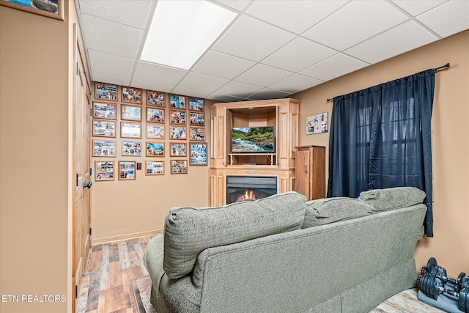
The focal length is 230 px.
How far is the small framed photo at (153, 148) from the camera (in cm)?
389.9
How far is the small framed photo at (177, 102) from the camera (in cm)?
410.2
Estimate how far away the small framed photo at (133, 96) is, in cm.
370.9
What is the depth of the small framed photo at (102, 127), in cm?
350.2
